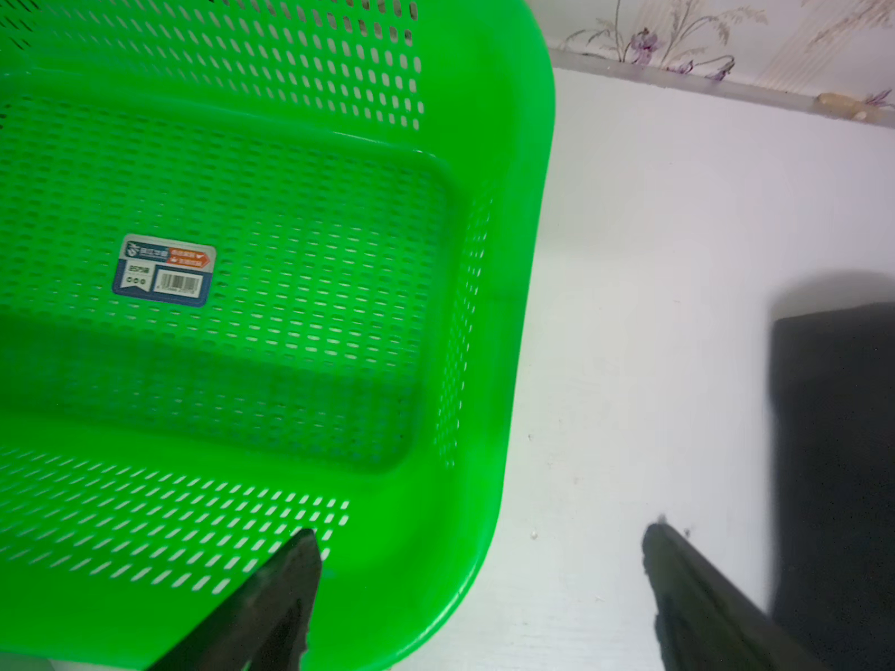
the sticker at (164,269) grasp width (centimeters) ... 3.4
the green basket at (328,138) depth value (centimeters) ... 23.2
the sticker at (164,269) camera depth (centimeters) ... 22.2
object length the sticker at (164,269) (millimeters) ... 54
